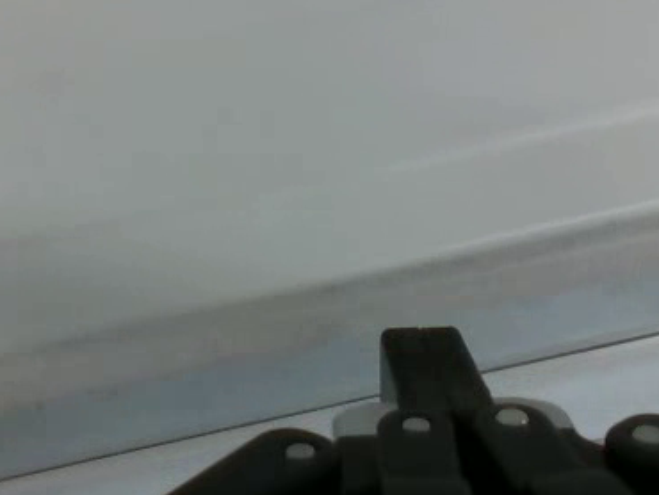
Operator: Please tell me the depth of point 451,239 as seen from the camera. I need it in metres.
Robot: Roughly 0.221 metres
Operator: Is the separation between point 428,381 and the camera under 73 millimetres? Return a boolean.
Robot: False
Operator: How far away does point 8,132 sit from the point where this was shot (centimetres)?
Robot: Roughly 21.0 centimetres
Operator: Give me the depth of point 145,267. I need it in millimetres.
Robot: Roughly 213 millimetres
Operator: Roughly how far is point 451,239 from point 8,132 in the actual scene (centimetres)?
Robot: Roughly 9.1 centimetres
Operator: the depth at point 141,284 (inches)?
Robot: Roughly 8.4 inches
